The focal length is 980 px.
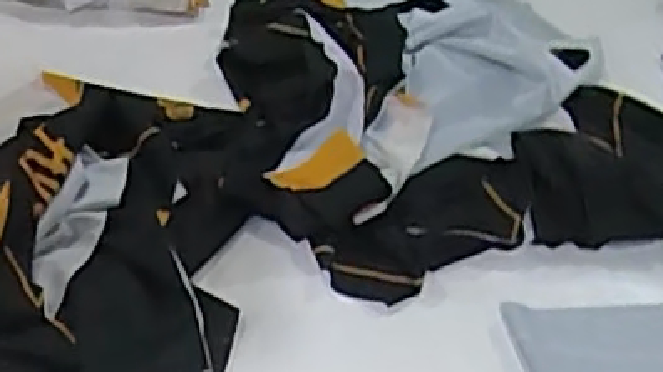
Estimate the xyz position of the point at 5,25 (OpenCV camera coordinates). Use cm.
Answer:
(-35.5, -17.5, 105.3)

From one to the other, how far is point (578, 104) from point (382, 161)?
208mm

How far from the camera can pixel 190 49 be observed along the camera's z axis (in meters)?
1.039

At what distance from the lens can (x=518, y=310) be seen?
80.8cm

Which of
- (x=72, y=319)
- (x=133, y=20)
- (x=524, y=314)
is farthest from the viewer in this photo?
(x=133, y=20)

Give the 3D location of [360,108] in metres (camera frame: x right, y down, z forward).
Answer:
(0.026, -0.071, 0.909)

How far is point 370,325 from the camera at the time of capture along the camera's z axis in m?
0.785

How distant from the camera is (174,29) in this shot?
1062 millimetres

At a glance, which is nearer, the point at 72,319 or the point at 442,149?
the point at 72,319

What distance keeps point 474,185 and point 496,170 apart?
2.5 centimetres

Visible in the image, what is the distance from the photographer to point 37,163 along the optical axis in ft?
2.634

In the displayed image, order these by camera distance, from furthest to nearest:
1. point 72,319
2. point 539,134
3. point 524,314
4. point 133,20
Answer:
point 133,20, point 539,134, point 524,314, point 72,319

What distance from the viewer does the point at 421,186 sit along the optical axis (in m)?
0.860

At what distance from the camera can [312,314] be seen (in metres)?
0.783

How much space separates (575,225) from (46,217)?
0.457 metres

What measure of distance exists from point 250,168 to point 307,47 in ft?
0.519

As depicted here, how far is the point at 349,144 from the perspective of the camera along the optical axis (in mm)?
870

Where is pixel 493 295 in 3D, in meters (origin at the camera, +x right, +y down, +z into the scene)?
(0.132, 0.091, 0.822)

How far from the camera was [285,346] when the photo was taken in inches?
29.63

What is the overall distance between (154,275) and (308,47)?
0.301 m

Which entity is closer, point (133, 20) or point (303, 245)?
point (303, 245)

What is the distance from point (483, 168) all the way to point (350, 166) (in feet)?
0.382

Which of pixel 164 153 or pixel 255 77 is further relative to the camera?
pixel 255 77
